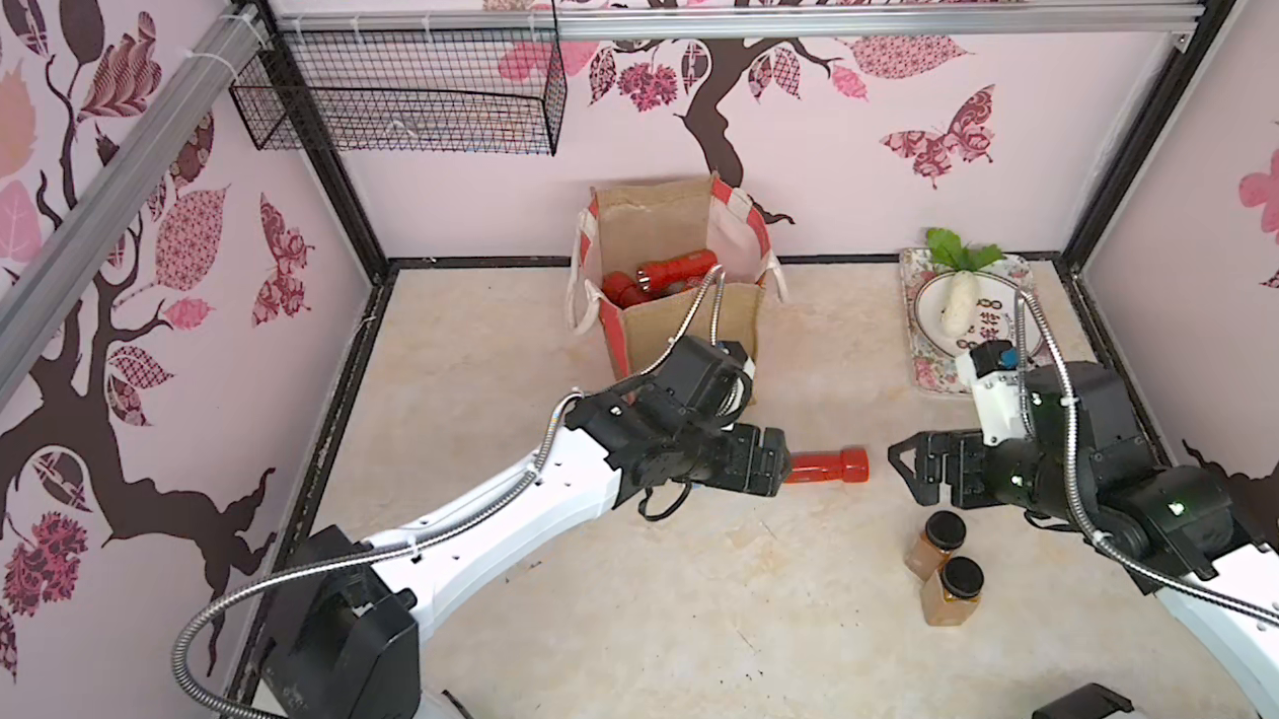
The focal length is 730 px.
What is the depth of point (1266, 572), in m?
0.469
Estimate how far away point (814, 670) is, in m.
0.833
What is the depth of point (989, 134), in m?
1.130
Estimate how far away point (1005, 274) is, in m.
1.216
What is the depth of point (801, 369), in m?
1.097
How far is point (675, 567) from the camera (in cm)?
90.7
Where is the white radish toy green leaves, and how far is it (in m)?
(965, 263), 1.191 m
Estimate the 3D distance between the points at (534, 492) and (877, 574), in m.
0.540
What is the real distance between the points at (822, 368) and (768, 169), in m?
0.332
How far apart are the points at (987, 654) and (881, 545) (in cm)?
16.6
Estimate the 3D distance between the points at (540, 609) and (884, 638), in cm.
40.6
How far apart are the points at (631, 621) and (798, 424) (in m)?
0.339
